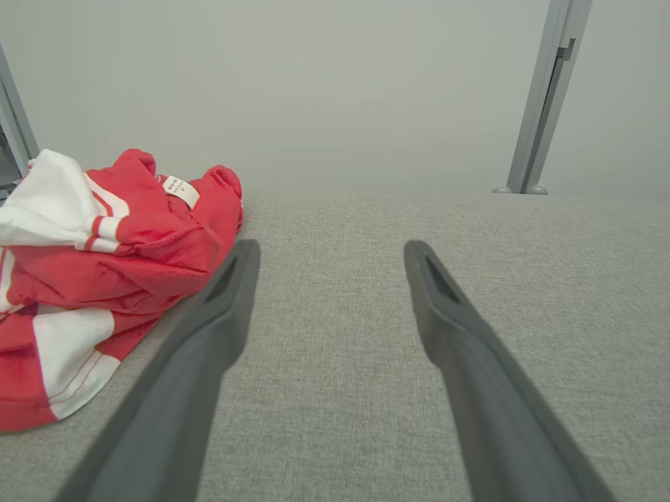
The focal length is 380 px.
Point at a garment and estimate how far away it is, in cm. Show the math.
Position in the image: (94, 250)
Opposite edges: (6, 202), (137, 342)
Apparent span = √((137 − 6)² + (342 − 202)²) = 192 px
Real span ≈ 10.7 cm
Distance = focal length × real span ÷ apparent span = 380 × 10.7 ÷ 192 = 21.2 cm
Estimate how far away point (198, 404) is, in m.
0.068
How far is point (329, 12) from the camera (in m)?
0.612
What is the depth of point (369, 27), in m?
0.616
